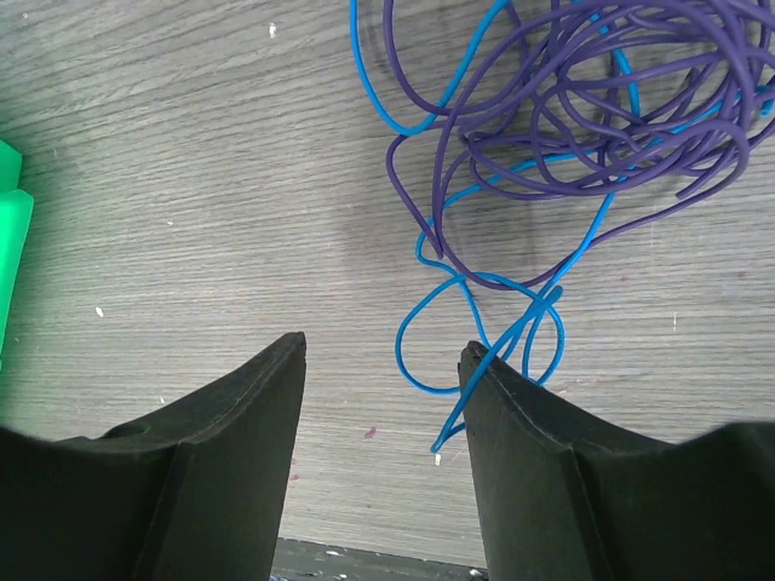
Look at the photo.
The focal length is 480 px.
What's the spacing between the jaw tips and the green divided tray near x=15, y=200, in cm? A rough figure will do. I estimate 14 centimeters.
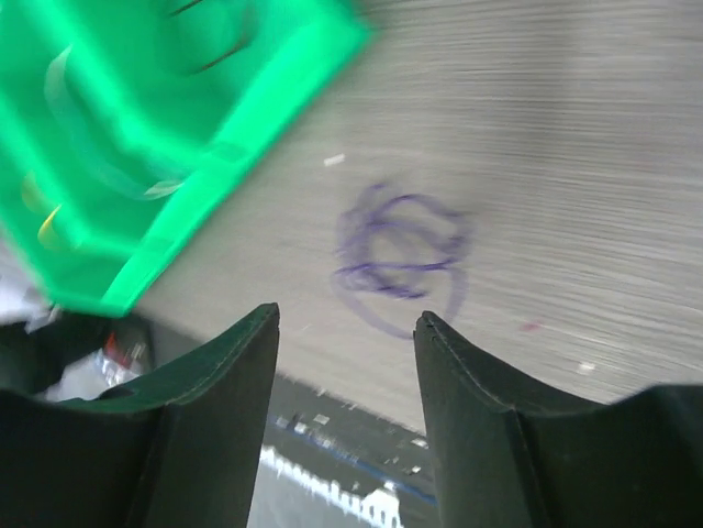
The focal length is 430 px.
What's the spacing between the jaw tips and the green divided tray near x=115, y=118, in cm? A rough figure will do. I estimate 18 centimeters.
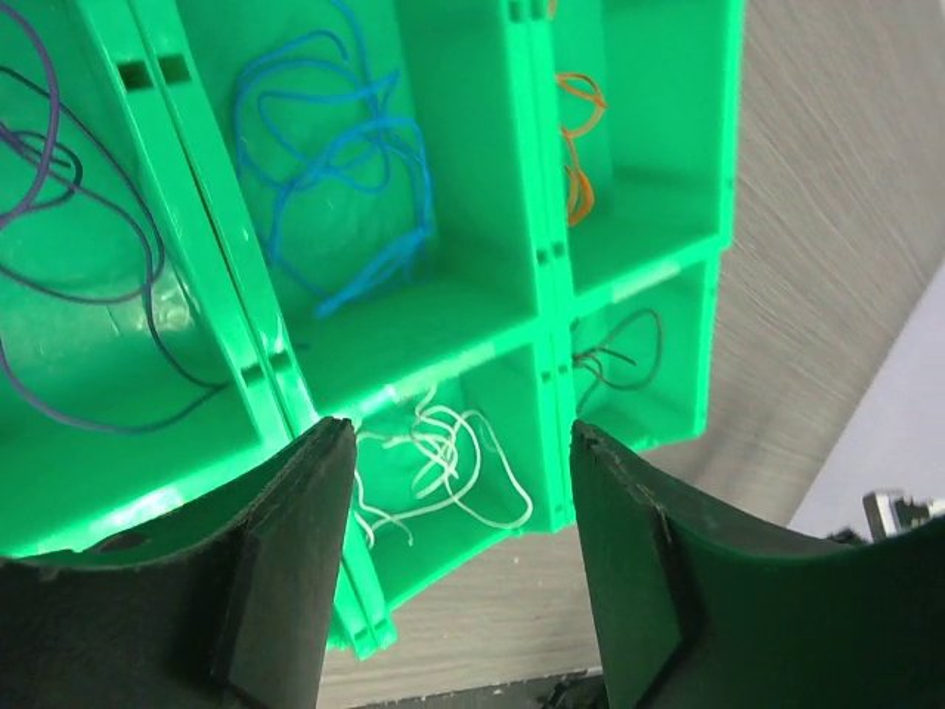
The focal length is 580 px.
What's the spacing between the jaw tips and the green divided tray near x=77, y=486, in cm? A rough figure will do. I estimate 14 centimeters.
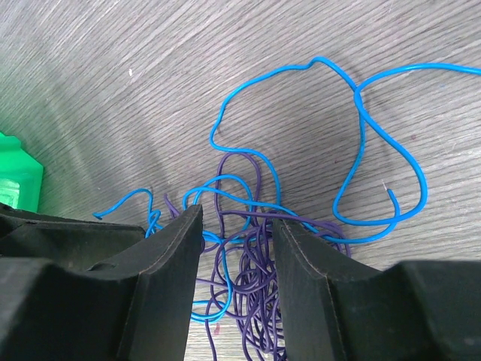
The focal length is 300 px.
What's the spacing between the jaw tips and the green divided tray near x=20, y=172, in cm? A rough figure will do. I estimate 19 centimeters.
